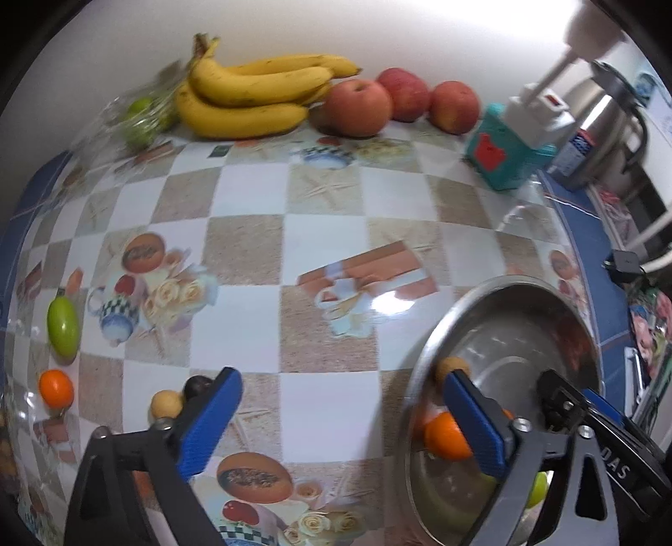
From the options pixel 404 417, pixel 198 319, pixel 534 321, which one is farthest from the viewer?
pixel 534 321

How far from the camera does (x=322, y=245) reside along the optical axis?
19.1 centimetres

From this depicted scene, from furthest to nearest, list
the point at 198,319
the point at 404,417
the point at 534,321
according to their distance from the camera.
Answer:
the point at 534,321, the point at 198,319, the point at 404,417

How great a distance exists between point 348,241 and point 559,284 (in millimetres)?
239

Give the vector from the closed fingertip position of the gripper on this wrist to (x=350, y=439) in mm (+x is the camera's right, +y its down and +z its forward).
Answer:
(7, 59, 18)

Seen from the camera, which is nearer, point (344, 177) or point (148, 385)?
point (148, 385)

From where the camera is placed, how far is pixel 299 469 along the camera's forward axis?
0.14 metres

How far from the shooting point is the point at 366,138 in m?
0.24

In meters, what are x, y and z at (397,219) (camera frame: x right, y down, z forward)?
(0.048, -0.064, 0.206)

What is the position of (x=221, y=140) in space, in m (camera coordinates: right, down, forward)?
(-0.131, -0.171, 0.224)

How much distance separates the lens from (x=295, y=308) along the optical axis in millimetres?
173

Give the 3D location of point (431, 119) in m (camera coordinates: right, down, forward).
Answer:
(0.122, -0.236, 0.271)

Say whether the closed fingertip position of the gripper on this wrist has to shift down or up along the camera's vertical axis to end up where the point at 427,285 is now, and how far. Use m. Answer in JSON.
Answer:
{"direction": "up", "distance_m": 0.043}

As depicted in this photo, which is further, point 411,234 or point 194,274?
point 411,234

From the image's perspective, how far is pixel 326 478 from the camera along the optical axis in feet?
0.45

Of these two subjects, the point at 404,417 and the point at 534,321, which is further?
the point at 534,321

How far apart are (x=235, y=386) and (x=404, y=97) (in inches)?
12.70

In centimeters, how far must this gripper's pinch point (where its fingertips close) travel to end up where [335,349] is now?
3.7

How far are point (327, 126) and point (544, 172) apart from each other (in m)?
0.35

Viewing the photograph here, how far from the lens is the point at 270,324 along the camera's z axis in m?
0.17

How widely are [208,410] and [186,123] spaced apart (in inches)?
11.57

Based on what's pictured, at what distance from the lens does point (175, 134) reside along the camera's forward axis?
0.23 m

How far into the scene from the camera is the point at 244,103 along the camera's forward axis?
19.6 centimetres

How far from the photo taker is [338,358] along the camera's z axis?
0.17 meters

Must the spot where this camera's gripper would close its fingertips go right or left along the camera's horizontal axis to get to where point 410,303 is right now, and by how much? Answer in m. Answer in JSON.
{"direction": "right", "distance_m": 0.051}

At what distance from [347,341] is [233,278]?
0.09 metres

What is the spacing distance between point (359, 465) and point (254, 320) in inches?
4.76
